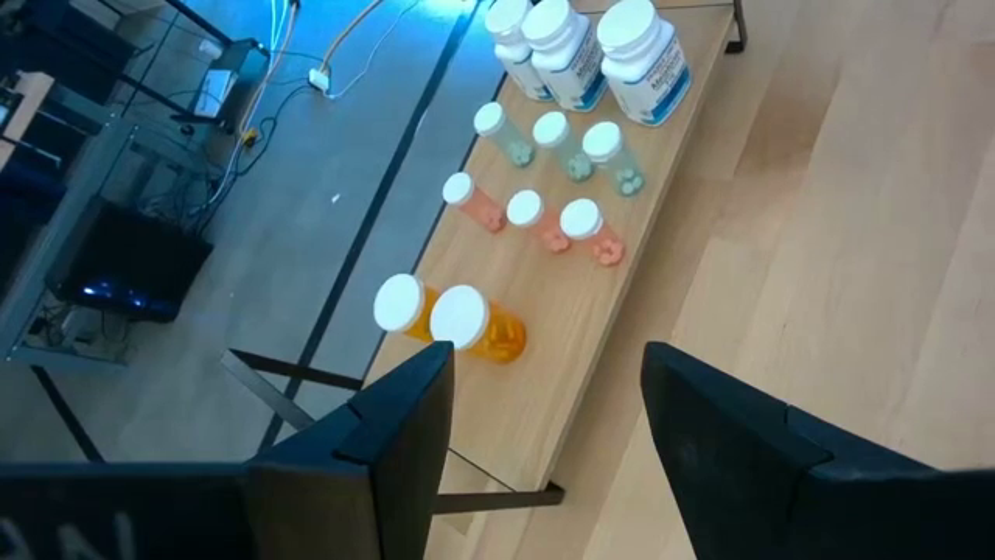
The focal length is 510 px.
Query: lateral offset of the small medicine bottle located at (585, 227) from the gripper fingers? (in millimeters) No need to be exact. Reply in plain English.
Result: Probably 42 mm to the right.
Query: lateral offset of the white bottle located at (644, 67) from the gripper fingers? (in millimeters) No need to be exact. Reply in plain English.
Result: Probably 86 mm to the right.
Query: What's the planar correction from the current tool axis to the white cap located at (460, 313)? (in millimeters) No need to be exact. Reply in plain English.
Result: Move the gripper 39 mm to the left and 79 mm down.
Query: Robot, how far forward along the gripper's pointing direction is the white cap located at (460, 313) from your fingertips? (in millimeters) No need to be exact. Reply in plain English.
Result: Approximately 217 mm.
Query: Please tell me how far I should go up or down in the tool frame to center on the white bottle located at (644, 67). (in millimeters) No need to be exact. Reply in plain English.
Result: Moving 78 mm up aligns it.
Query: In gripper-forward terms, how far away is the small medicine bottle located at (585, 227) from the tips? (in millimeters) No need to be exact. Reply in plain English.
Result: 217 mm along the approach axis.
